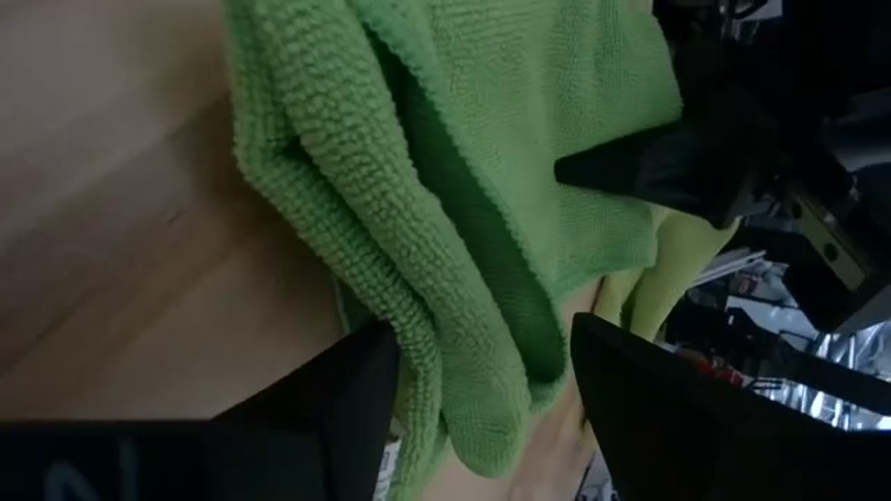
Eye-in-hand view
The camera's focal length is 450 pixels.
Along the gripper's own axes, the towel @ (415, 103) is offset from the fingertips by 1.7 centimeters to the left, 5.3 centimeters up and 0.4 centimeters forward.
